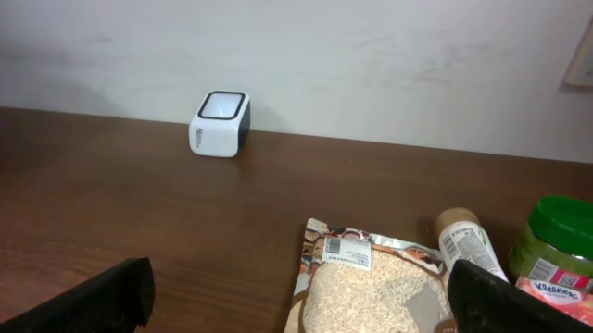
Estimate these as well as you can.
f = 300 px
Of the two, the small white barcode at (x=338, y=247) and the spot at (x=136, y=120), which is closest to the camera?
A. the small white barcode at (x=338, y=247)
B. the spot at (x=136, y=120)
A.
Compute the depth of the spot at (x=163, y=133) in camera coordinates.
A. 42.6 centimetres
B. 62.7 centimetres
B.
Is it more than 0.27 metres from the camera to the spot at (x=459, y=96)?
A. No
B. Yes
B.
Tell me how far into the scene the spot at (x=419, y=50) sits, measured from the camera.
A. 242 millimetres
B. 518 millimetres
B.
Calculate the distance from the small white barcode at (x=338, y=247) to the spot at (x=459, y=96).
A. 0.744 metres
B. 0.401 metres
B.
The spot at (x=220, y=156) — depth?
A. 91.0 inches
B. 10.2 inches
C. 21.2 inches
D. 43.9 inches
C.
